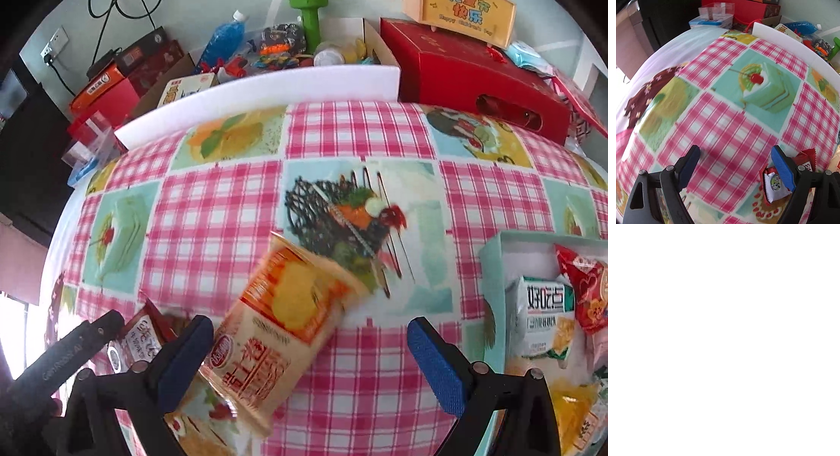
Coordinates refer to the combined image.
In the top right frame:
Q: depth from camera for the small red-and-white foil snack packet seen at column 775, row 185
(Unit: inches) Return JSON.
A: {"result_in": 3.4}
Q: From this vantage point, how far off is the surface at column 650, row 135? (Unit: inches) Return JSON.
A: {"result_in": 4.9}
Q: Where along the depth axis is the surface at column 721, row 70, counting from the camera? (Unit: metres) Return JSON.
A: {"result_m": 0.161}
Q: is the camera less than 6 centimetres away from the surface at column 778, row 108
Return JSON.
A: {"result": false}
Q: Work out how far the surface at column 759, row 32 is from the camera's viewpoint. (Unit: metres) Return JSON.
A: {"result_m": 0.220}
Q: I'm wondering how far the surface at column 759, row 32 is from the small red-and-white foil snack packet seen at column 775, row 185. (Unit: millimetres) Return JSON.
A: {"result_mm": 327}
